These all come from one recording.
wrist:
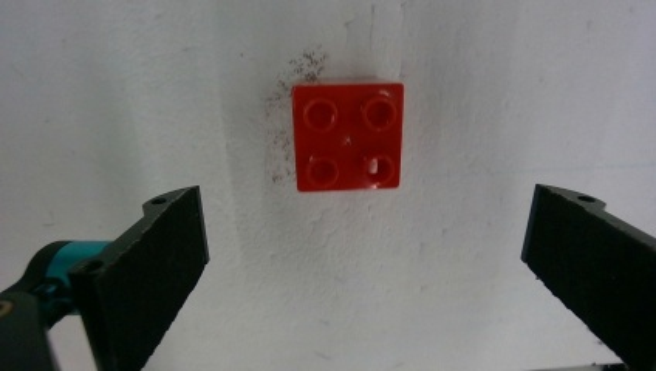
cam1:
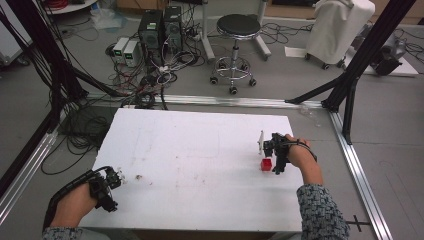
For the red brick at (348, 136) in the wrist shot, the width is four centimetres.
